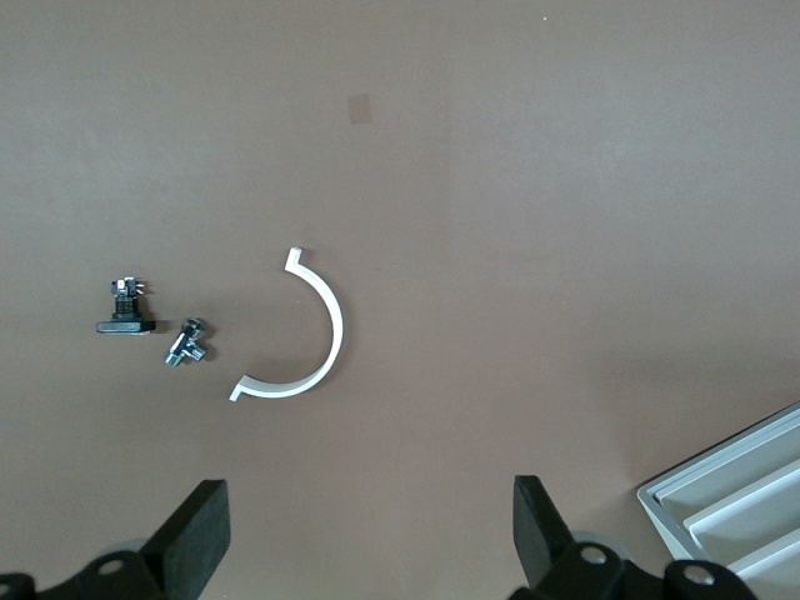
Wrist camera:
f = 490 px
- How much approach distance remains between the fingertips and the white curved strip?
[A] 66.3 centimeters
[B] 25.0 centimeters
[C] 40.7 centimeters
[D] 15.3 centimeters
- [C]
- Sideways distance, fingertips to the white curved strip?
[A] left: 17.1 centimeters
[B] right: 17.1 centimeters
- [A]
